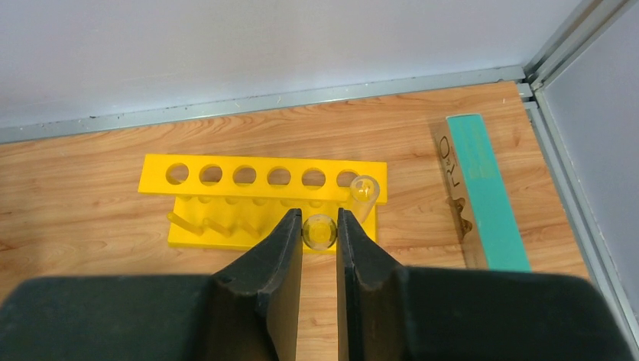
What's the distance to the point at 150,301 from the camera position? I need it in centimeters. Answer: Its depth is about 3.3 centimeters.
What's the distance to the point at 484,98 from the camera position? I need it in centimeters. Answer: Its depth is about 42.8 centimeters.
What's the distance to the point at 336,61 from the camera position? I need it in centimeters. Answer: Its depth is about 40.5 centimeters.
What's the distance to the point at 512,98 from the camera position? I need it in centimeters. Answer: Its depth is about 42.7 centimeters.
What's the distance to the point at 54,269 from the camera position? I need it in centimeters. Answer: Its depth is about 36.5 centimeters.
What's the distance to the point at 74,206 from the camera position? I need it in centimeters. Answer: Its depth is about 38.9 centimeters.
